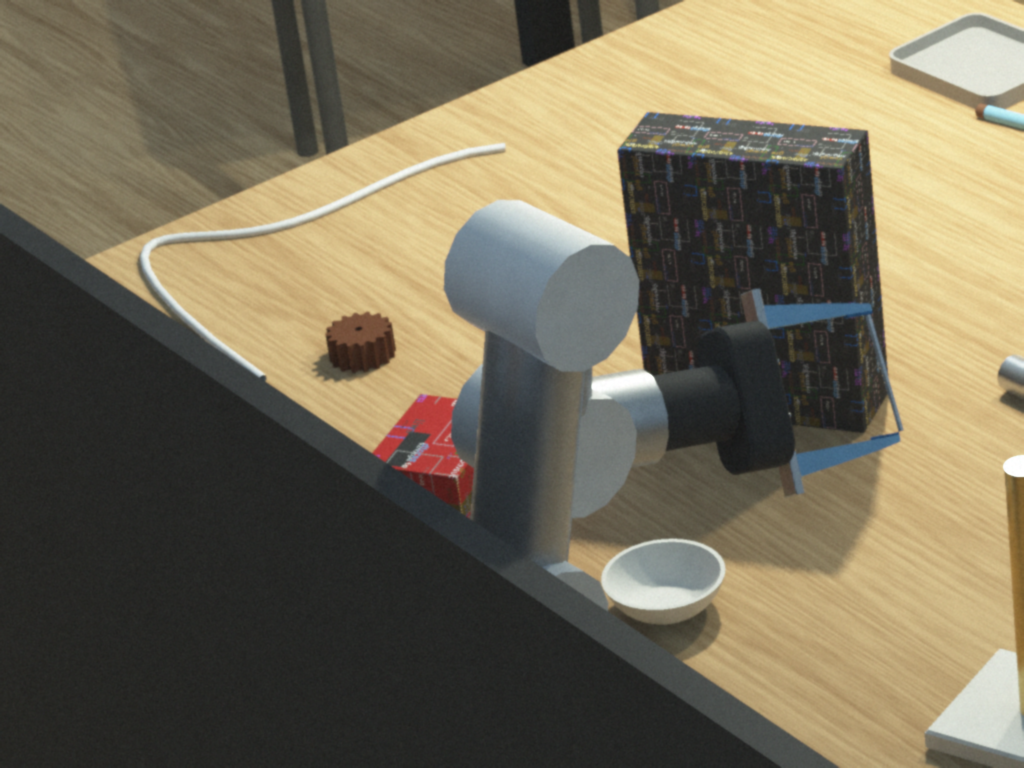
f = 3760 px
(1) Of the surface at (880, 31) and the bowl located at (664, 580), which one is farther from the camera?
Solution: surface at (880, 31)
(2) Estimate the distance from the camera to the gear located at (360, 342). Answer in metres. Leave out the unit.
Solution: 2.82
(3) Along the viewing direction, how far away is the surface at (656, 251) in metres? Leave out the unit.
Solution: 2.65
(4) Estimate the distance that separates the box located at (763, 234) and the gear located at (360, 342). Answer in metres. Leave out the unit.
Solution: 0.36
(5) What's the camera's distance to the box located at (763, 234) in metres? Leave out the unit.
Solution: 2.61
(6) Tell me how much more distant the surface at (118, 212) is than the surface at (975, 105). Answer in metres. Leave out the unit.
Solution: 1.60
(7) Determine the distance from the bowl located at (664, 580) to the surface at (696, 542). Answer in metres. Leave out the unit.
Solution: 0.03
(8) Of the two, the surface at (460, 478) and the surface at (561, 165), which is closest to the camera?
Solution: surface at (460, 478)
